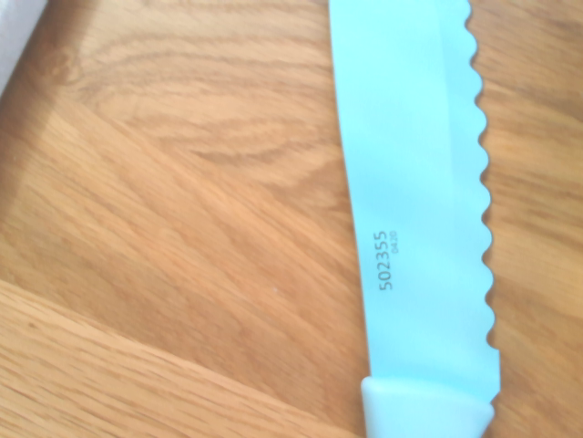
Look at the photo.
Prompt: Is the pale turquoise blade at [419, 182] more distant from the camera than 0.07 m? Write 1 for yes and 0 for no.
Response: 1

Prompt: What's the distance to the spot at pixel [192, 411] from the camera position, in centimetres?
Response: 14

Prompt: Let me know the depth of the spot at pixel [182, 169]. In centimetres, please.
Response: 14

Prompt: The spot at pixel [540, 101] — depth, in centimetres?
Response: 14

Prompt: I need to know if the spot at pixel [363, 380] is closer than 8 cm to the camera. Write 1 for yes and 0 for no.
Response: 0

